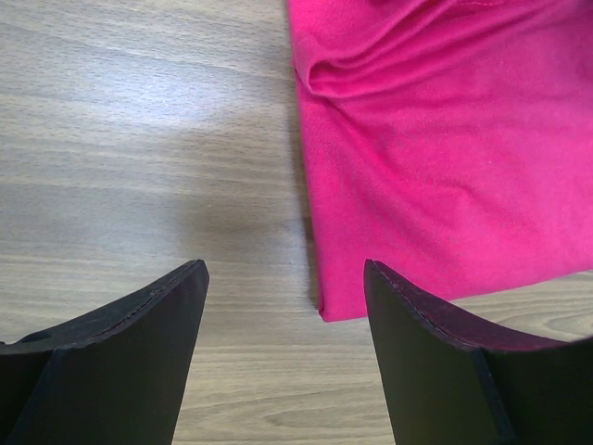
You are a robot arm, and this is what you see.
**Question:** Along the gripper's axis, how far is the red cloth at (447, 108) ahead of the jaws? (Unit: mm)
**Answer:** About 94 millimeters

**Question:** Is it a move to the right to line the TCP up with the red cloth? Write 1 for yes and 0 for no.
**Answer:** 1

